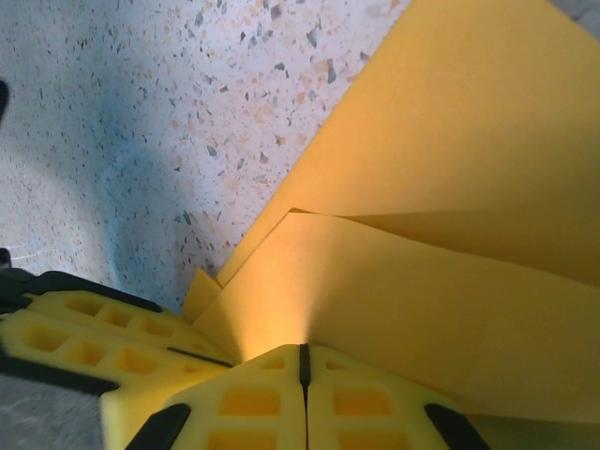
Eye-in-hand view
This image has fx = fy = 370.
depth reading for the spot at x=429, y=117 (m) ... 0.06
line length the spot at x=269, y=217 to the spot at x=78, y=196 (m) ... 0.14
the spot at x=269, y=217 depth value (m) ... 0.09
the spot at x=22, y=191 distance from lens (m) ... 0.25
